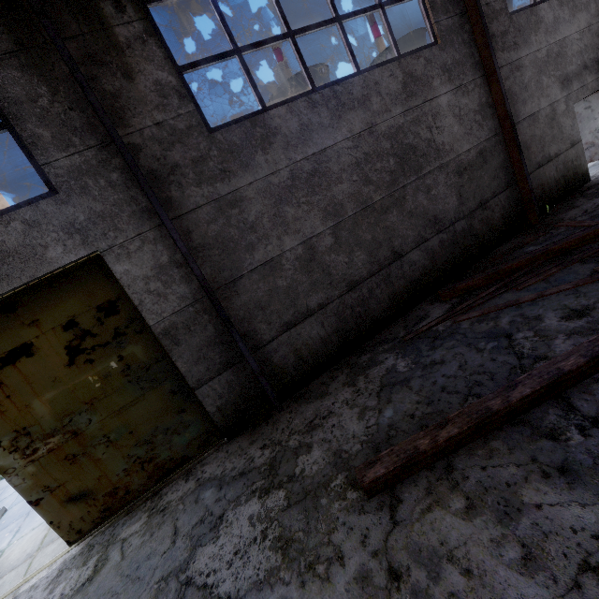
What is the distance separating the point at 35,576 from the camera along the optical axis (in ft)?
15.3

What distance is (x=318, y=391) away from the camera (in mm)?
5555

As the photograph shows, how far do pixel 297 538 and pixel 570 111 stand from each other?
11831 millimetres

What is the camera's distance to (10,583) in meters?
4.95

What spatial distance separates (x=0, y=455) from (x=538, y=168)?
1271 cm

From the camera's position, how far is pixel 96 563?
4273 mm

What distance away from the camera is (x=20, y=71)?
407 cm

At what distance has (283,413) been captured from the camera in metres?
5.47

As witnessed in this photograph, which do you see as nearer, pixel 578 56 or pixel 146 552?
pixel 146 552

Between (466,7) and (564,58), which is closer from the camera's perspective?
(466,7)

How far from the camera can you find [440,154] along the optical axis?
22.1 feet

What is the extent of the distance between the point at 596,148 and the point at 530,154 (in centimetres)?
478

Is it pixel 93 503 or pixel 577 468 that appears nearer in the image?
pixel 577 468

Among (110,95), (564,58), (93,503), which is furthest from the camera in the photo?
(564,58)

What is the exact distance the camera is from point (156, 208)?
4555 mm

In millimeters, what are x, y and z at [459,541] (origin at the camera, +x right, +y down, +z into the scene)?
(1341, 2034, 2518)

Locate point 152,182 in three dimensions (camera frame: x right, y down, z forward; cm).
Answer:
(-233, -184, 473)

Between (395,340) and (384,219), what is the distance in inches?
99.4

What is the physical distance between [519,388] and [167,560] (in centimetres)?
471

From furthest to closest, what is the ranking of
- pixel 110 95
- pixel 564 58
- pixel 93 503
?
1. pixel 564 58
2. pixel 93 503
3. pixel 110 95

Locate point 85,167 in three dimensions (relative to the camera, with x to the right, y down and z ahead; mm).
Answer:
(-3146, -1948, 4406)

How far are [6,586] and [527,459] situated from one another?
7982 millimetres

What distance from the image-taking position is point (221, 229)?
515 centimetres
